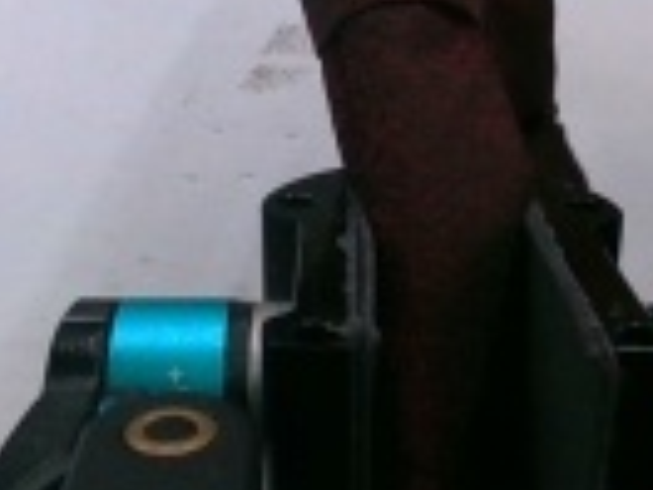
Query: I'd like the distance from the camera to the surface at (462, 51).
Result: 8.8 cm.
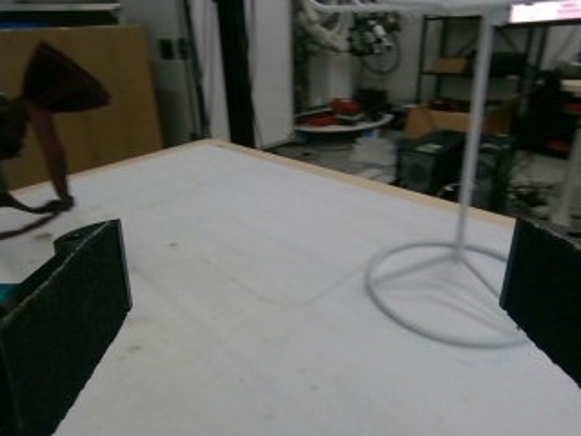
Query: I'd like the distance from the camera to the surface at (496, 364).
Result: 25.2 cm.
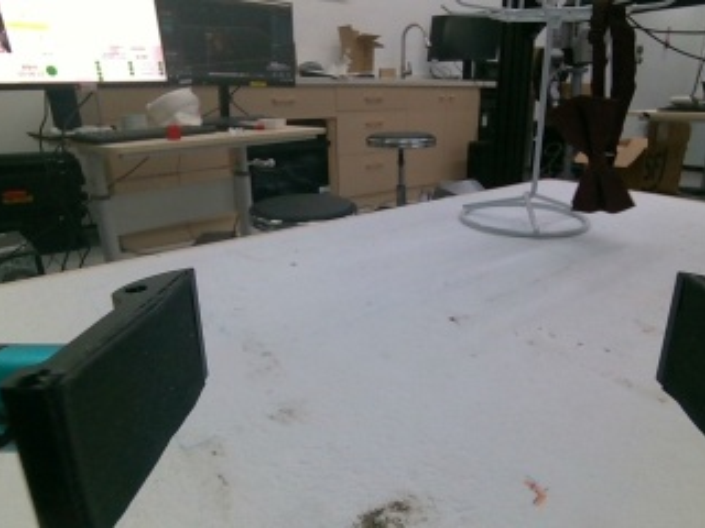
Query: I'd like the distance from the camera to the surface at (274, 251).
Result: 43.6 cm.
